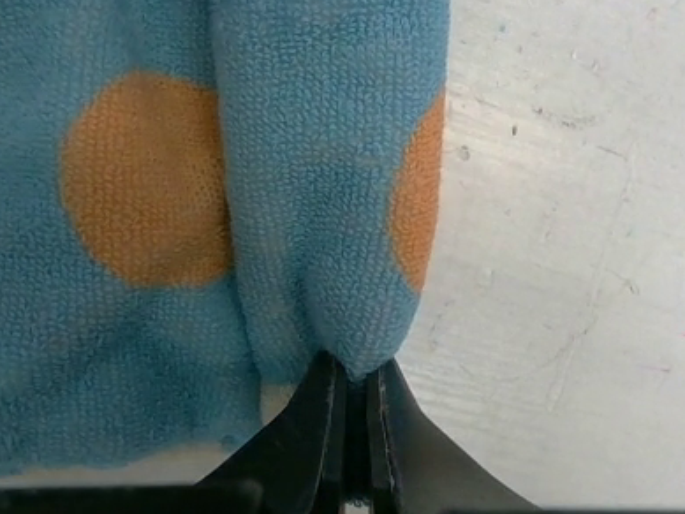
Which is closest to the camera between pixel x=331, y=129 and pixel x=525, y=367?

pixel x=331, y=129

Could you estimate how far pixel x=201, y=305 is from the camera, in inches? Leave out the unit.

6.1

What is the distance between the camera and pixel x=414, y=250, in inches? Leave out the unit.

5.4

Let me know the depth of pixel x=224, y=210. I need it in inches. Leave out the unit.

6.0

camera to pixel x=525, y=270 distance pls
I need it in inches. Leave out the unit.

6.9

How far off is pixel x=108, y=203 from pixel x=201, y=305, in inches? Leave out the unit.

1.2

